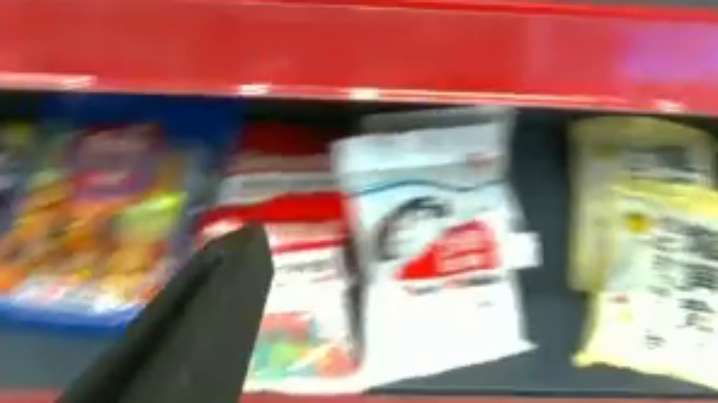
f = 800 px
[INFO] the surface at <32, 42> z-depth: 326 mm
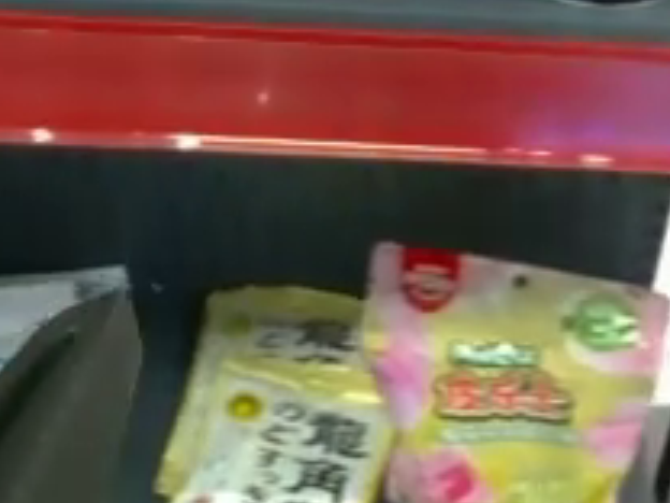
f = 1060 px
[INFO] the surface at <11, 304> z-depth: 763 mm
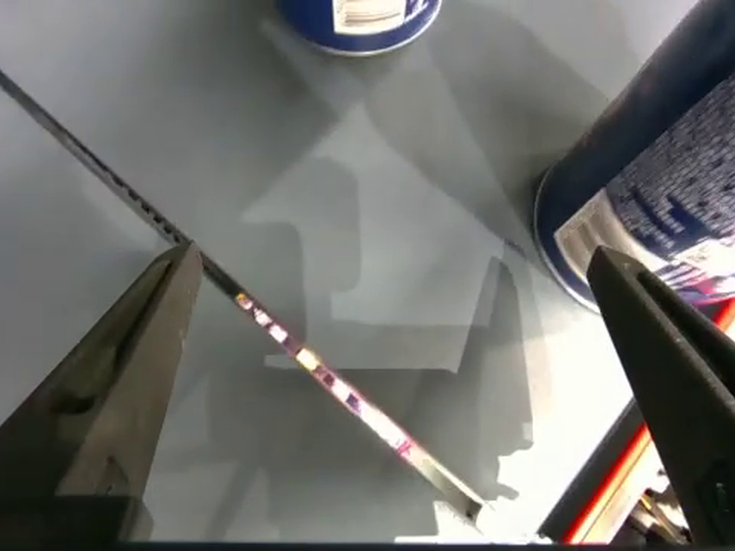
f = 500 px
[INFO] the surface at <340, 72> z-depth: 190 mm
